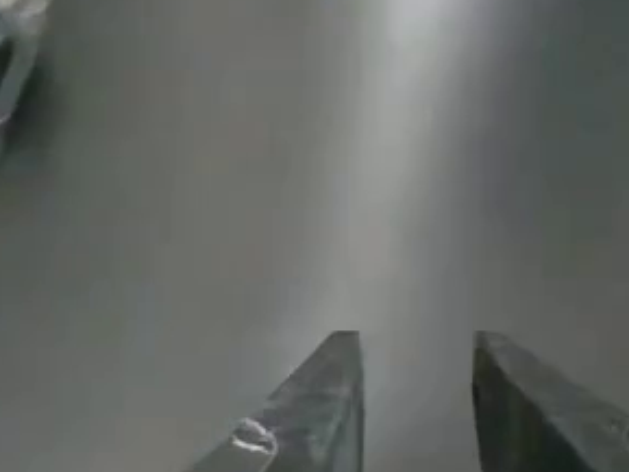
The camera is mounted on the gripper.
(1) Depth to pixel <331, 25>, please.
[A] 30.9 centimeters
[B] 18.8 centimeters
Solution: [A] 30.9 centimeters
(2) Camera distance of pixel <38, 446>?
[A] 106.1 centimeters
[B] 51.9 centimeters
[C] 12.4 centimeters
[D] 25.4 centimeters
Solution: [D] 25.4 centimeters
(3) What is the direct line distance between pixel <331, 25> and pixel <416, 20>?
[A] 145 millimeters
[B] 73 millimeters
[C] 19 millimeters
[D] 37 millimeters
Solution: [D] 37 millimeters
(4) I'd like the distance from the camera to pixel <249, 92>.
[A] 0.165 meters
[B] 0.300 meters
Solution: [B] 0.300 meters
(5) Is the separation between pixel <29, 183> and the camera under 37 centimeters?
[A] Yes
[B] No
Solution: [A] Yes
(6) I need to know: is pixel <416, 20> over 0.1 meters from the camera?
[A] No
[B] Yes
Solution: [B] Yes
